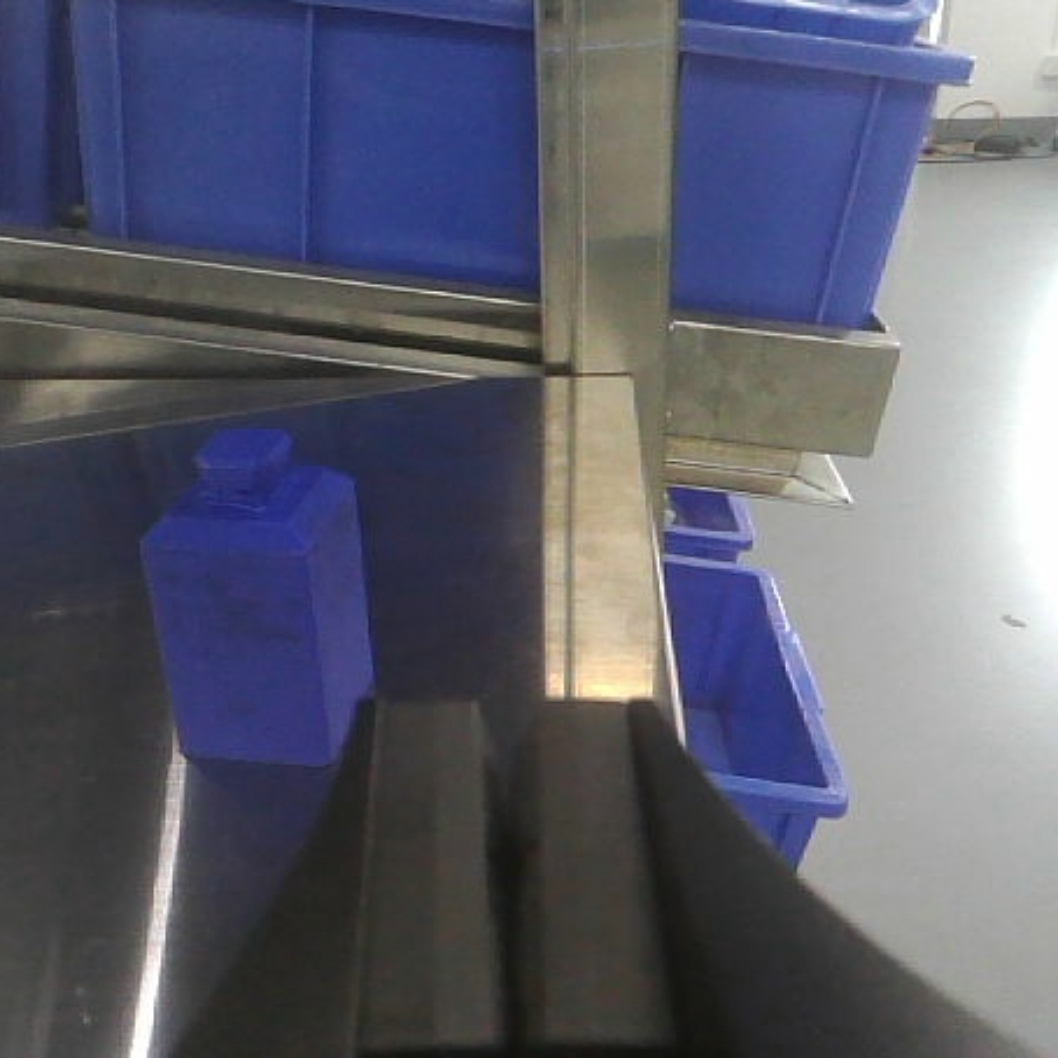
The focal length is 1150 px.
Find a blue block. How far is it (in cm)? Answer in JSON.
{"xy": [257, 555], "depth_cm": 29.4}
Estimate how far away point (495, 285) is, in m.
0.631
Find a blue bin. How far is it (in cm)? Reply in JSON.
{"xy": [753, 714], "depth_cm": 116.4}
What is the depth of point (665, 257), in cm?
55.4
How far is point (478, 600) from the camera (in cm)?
39.7
